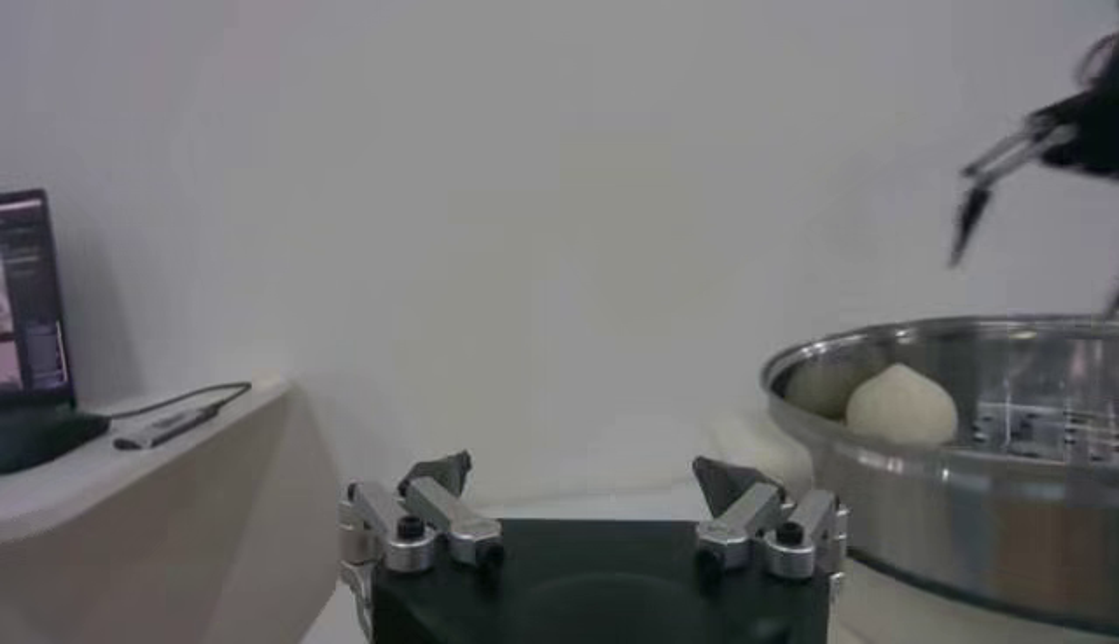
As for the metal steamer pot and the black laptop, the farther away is the black laptop.
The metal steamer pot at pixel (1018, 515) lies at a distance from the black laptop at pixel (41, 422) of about 28.5 inches.
